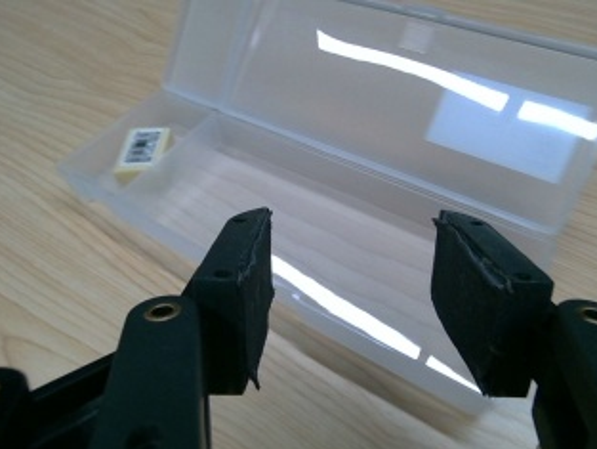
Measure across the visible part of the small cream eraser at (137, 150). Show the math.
True size ~ 3.6 cm
Edges: (115, 173), (160, 128)
Size in pixels = sqrt((160 - 115)**2 + (173 - 128)**2) = 64 px
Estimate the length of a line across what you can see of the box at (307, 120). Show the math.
True size ~ 21.1 cm
Edges: (171, 57), (556, 237)
Size in pixels = sqrt((556 - 171)**2 + (237 - 57)**2) = 425 px
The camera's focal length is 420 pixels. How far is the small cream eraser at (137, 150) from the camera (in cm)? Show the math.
Distance = focal length * true size / size in pixels = 420 * 3.6 / 64 = 23.6 cm
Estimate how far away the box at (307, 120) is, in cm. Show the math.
Distance = focal length * true size / size in pixels = 420 * 21.1 / 425 = 20.9 cm
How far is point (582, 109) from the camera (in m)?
0.155
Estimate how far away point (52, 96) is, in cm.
26.5
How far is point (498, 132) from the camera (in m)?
0.168
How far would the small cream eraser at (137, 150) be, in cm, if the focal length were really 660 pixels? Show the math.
Distance = focal length * true size / size in pixels = 660 * 3.6 / 64 = 37.1 cm
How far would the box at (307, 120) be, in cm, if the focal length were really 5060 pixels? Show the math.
Distance = focal length * true size / size in pixels = 5060 * 21.1 / 425 = 251.2 cm
